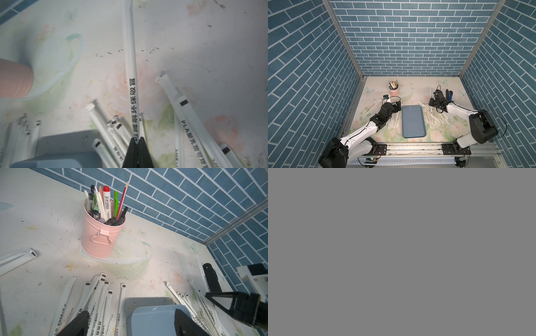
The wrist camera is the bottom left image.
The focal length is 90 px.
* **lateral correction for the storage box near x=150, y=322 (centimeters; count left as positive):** -5.2
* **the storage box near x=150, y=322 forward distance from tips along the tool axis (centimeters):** 8.6
